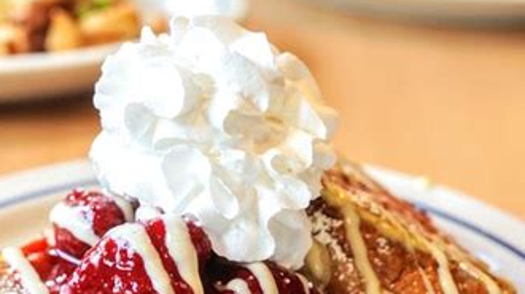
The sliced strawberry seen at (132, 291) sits 44.6 centimetres from the camera.
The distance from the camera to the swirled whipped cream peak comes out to 47.0 centimetres.
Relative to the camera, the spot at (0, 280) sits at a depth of 48.6 centimetres.
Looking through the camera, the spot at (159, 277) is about 44.7 centimetres away.
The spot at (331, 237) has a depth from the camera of 48.6 centimetres.
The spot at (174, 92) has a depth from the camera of 46.5 centimetres.
